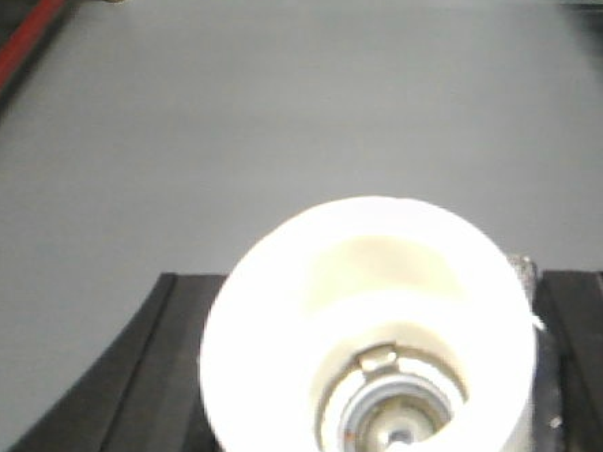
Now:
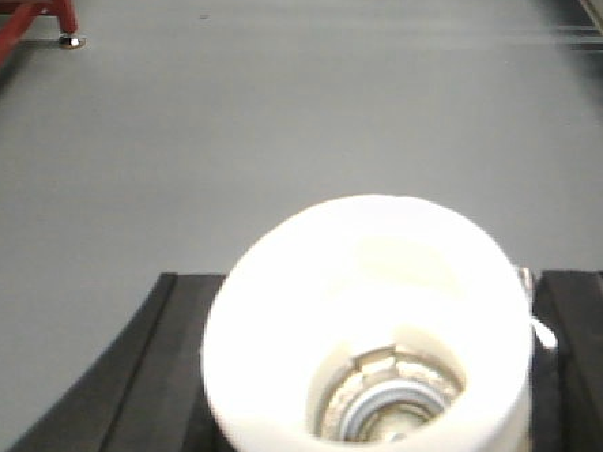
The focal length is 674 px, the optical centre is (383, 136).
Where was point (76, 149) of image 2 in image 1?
[125, 82]
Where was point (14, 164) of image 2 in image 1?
[71, 93]
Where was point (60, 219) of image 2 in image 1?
[115, 137]
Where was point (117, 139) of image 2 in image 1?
[160, 75]
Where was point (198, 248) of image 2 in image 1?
[234, 161]
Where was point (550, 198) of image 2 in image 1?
[544, 128]
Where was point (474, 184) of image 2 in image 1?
[477, 116]
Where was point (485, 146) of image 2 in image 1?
[487, 86]
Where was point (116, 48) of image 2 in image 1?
[155, 2]
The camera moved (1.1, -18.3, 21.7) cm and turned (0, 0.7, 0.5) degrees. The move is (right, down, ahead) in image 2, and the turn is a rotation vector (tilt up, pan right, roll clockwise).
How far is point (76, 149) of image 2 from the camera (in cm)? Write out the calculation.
Same point in image 1: (125, 82)
Lens distortion: small
Without the rotation = (125, 82) rotated by (0, -0.7, -0.5) degrees = (115, 84)
Parallax in y = 84 - 149 = -65 px
Pixels from centre = 84 - 136 = -52 px
Depth = (focal length × move down - pixels from centre × move ahead) / parallax = (674 × (-18.3) - (-52) × 21.7) / (-65) = (-12334.2 - (-1128.4)) / (-65) = -11205.8 / (-65) = 172.4 cm
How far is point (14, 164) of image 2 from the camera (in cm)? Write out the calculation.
Same point in image 1: (71, 93)
Lens distortion: small
Without the rotation = (71, 93) rotated by (0, -0.7, -0.5) degrees = (61, 96)
Parallax in y = 96 - 164 = -68 px
Pixels from centre = 96 - 136 = -40 px
Depth = (focal length × move down - pixels from centre × move ahead) / parallax = (674 × (-18.3) - (-40) × 21.7) / (-68) = (-12334.2 - (-868)) / (-68) = -11466.2 / (-68) = 168.6 cm
